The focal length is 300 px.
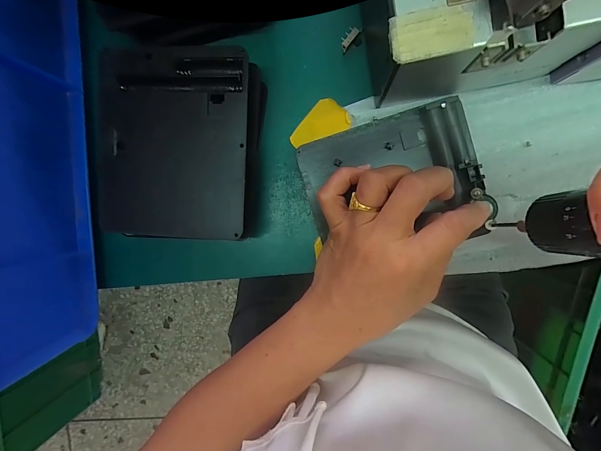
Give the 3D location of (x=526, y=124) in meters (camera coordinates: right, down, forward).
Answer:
(0.173, -0.077, 0.227)

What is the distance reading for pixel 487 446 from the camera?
0.163 m

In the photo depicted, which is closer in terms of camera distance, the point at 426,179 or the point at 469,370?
the point at 426,179

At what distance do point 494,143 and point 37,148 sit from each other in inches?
13.89

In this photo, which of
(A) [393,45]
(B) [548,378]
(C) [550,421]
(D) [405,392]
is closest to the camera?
(A) [393,45]

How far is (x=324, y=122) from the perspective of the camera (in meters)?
0.241

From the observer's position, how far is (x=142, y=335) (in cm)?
108.8

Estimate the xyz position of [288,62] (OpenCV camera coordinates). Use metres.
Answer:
(-0.010, -0.134, 0.245)

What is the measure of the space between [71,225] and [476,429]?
1.073 ft

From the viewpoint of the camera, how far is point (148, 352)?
3.580ft

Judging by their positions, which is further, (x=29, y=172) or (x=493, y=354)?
(x=493, y=354)

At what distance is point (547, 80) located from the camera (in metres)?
0.221

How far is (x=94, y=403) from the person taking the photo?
43.84 inches

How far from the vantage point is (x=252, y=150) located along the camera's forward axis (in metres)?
0.216

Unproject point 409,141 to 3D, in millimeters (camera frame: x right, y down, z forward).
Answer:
(87, -67, 235)

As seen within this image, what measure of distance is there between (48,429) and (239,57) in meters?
1.294

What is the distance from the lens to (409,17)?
6.28 inches

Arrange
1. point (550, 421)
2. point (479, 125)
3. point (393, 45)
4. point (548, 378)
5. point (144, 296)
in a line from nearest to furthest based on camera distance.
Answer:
point (393, 45), point (479, 125), point (550, 421), point (548, 378), point (144, 296)

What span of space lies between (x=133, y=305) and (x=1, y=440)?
0.452m

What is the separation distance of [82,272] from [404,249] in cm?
26.2

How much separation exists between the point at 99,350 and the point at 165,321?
28.0 cm

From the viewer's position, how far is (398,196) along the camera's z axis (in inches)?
7.18

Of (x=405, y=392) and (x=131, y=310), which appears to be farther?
(x=131, y=310)
